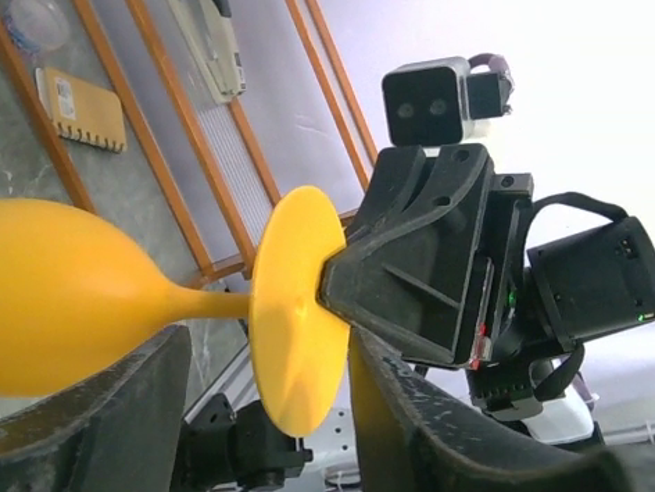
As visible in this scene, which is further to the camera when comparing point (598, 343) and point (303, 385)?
point (598, 343)

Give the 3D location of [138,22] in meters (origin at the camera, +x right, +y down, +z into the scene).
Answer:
(-0.187, -0.219, 0.530)

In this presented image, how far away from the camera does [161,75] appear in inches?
21.22

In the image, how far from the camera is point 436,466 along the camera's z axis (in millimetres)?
69

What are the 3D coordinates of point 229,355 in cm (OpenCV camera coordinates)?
(-13.8, 15.4, 75.3)

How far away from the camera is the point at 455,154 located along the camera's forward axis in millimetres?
253

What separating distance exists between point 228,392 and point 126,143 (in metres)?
0.352

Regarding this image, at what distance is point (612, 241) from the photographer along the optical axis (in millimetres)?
294

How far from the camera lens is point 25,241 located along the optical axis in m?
0.173

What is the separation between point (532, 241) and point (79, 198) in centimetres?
58.3

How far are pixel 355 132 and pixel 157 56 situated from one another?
0.231 metres

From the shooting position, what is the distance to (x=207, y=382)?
684 mm

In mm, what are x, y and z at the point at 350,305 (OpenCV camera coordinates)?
(7, 20, 184)

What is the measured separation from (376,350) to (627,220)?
22.5 centimetres

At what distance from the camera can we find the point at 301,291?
163mm

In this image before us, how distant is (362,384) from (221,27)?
1.831 ft

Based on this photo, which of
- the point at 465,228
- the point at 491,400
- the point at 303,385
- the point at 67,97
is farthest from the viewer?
the point at 67,97

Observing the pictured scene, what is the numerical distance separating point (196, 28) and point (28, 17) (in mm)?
171

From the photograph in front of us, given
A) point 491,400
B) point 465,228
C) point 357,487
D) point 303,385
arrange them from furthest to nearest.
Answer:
1. point 357,487
2. point 491,400
3. point 465,228
4. point 303,385

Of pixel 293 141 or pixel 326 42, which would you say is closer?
pixel 326 42

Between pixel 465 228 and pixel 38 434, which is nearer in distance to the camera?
pixel 38 434

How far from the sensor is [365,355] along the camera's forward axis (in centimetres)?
12.9

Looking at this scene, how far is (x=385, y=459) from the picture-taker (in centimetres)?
9.9
